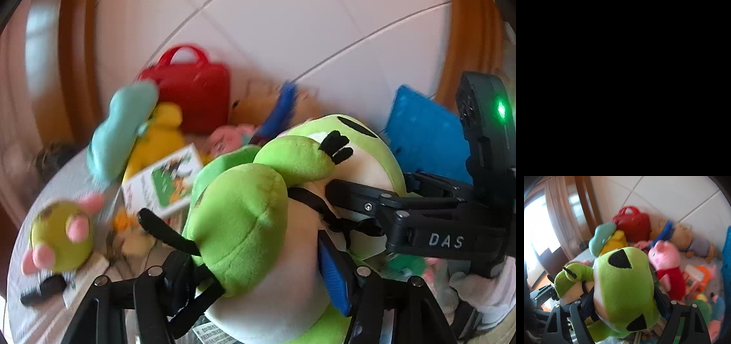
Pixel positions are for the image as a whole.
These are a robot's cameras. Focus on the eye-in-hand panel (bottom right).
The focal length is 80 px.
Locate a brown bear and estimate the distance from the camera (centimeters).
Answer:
(690,240), 34.6 centimeters

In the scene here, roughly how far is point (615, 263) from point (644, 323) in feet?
0.262

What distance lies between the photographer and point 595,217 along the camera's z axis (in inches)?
27.43

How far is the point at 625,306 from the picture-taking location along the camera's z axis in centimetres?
7.3

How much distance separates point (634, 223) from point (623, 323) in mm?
537

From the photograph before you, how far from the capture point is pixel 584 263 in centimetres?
43.9

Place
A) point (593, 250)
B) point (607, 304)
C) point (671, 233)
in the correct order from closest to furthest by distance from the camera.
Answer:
point (607, 304) < point (671, 233) < point (593, 250)

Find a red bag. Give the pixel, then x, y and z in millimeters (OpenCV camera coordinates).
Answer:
(634, 223), at (55, -271, 488)

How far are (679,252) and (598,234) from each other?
20.61 inches

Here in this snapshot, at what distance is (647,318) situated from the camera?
7.4cm

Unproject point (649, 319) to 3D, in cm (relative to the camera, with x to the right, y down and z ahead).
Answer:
(2.8, 6.6, 7.5)

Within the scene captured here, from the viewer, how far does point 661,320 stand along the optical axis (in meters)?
0.139

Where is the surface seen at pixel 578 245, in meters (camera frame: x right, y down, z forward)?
(-0.831, -0.330, 1.203)

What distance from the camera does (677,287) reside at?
0.618 feet

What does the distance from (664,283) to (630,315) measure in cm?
15.7

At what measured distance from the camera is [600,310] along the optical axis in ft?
0.245

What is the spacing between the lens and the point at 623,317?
0.236 feet

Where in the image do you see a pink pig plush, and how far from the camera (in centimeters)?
(667, 266), 20.6 centimeters

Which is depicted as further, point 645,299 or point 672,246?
point 672,246

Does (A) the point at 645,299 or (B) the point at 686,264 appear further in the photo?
(B) the point at 686,264
